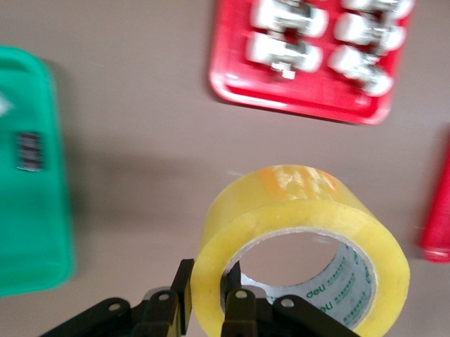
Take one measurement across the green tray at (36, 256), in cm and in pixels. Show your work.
True size ≈ 32.4 cm
Opposite edges: (36, 58), (36, 290)
Apparent size = 290 - 58 = 232 px
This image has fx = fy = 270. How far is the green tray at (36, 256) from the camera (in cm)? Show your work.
Distance from the camera = focal length · true size / apparent size = 270 · 32.4 / 232 = 37.7 cm
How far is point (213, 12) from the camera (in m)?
0.400
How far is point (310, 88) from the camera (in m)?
0.471
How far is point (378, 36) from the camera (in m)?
0.446
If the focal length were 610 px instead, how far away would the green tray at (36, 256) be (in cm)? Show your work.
Distance from the camera = focal length · true size / apparent size = 610 · 32.4 / 232 = 85.2 cm
